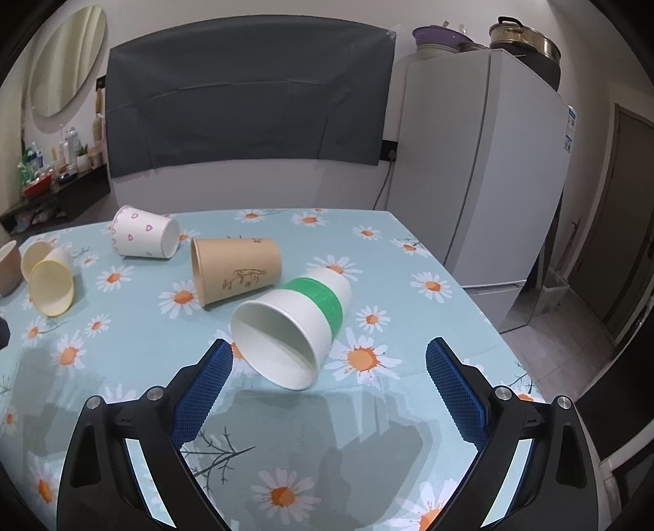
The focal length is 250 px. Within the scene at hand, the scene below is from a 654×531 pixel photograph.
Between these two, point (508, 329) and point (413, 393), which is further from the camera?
point (508, 329)

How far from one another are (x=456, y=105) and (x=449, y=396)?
2.530ft

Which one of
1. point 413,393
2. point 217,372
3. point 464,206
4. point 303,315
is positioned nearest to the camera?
point 217,372

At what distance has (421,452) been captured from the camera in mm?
140

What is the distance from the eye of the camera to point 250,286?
0.248 metres

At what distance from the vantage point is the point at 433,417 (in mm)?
165

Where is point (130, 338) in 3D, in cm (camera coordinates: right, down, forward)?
(-19.4, 6.6, 18.7)

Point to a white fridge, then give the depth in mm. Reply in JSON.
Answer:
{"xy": [482, 180], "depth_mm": 509}

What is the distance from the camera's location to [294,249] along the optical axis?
35.5cm

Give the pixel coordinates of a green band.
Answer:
[319,300]

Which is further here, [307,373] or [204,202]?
[204,202]

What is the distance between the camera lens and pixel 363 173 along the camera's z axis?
0.975 m

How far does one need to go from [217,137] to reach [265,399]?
3.024ft

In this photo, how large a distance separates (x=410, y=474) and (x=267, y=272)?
0.728 ft

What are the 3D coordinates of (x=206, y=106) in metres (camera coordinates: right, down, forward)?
(-0.435, -0.603, 0.694)

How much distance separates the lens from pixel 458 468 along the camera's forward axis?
12.5 cm

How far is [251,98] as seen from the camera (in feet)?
2.348

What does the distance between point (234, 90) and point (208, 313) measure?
84.9cm

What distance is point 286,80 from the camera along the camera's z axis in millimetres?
699

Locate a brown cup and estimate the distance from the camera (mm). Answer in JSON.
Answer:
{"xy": [237, 270], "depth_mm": 227}
